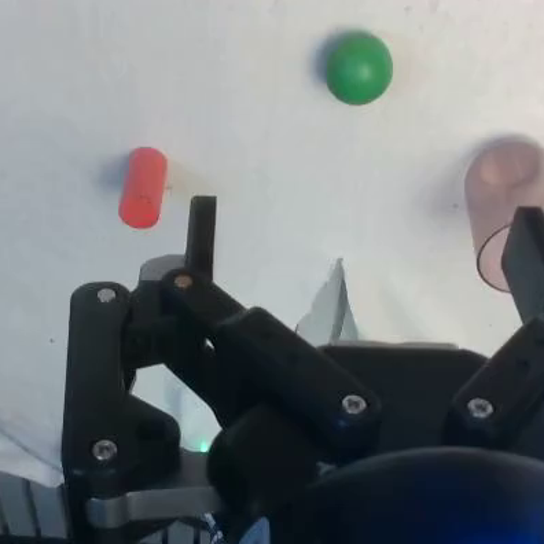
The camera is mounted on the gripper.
### Would the test x > width / 2 evaluate to true for the red cylinder at column 143, row 187?
A. no
B. yes
A

### Horizontally in the camera view, the space between the red cylinder at column 143, row 187 and the green ball lies on which side of the green ball, left or right?
A. left
B. right
A

